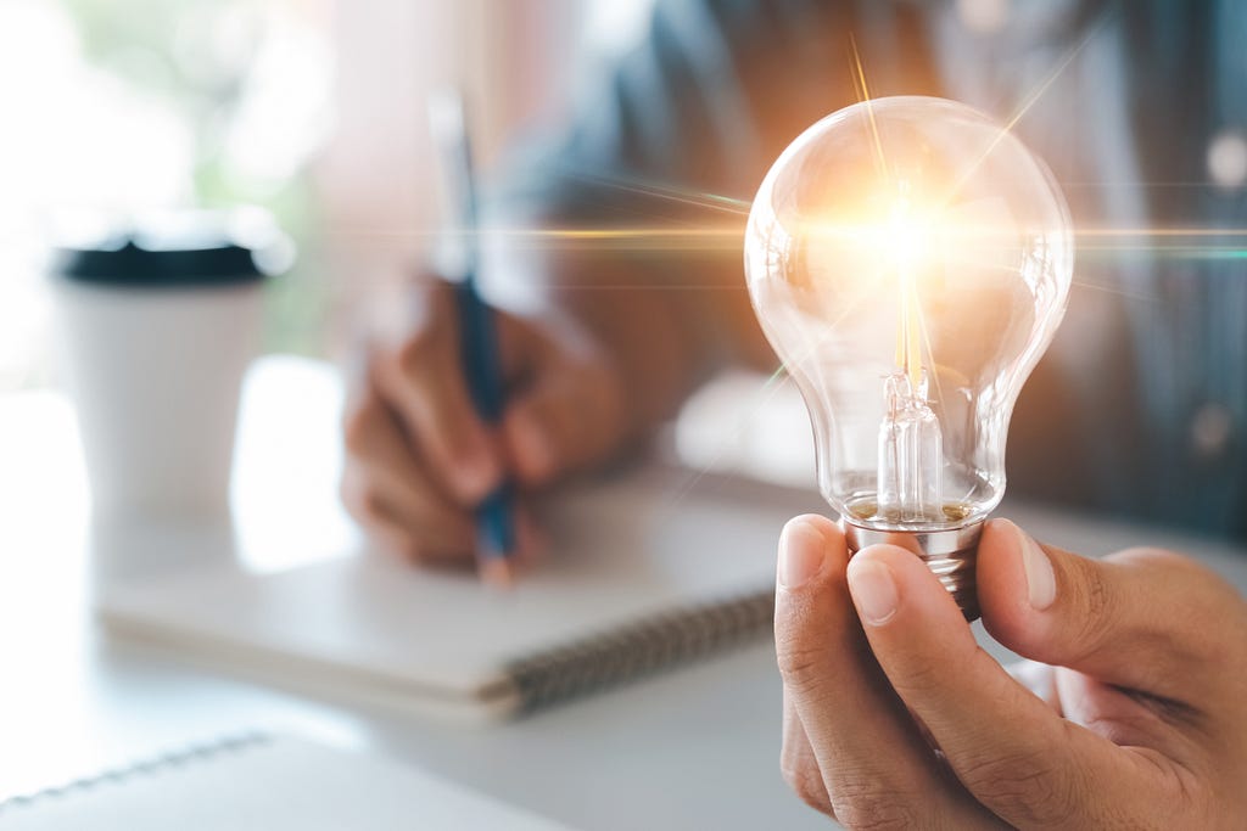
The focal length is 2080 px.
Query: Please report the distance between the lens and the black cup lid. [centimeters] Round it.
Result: Roughly 69 cm.
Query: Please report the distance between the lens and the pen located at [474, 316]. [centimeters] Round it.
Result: Roughly 68 cm.
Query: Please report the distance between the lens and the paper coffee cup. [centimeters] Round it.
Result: Roughly 71 cm.
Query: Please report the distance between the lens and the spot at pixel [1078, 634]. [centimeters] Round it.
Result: Roughly 44 cm.
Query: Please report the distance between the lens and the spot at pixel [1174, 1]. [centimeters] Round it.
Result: Roughly 86 cm.
